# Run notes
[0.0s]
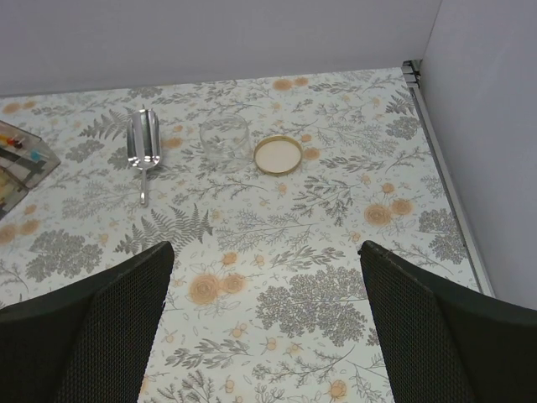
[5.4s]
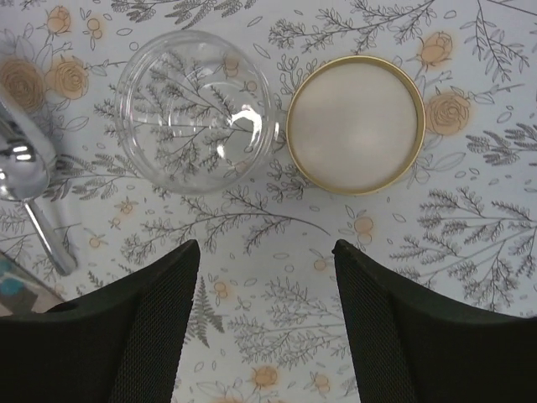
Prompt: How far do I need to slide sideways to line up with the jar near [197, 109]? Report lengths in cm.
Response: left by 4.8 centimetres

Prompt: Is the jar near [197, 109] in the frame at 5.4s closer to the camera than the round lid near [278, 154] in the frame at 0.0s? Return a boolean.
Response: true

